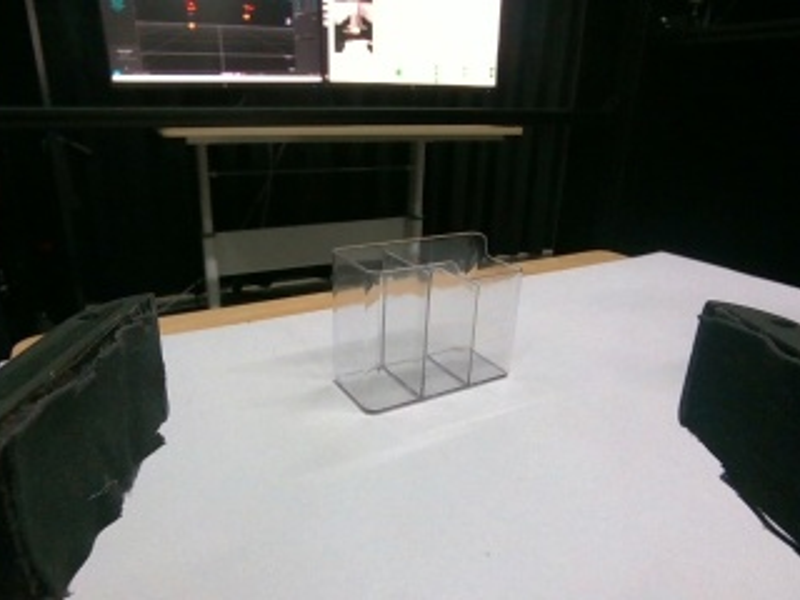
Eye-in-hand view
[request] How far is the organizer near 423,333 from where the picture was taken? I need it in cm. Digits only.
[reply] 36.5
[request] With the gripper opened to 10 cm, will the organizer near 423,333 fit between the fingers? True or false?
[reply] false
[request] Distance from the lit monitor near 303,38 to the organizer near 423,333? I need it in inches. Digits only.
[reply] 60.9
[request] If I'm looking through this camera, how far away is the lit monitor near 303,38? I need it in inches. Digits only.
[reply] 65.0
